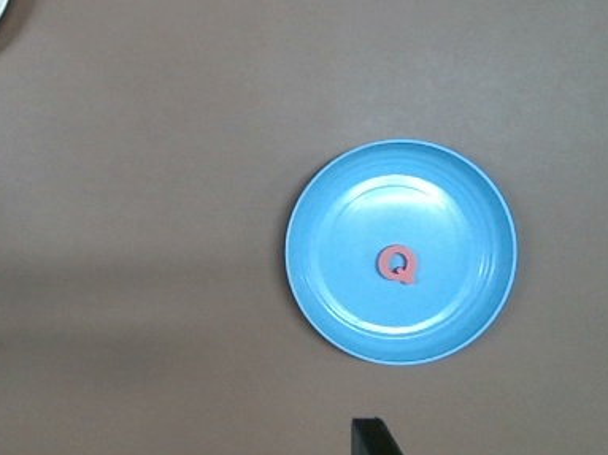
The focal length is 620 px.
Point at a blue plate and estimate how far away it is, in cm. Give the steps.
Location: (402, 233)
Edge pixels: (286, 252), (516, 252)
Apparent size = 516 - 286 = 230 px
Actual size ≈ 19.7 cm
Depth = focal length · actual size / apparent size = 620 · 19.7 / 230 = 53.1 cm
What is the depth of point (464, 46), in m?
0.546
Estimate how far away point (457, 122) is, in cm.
54.8
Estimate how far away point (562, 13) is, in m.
0.535
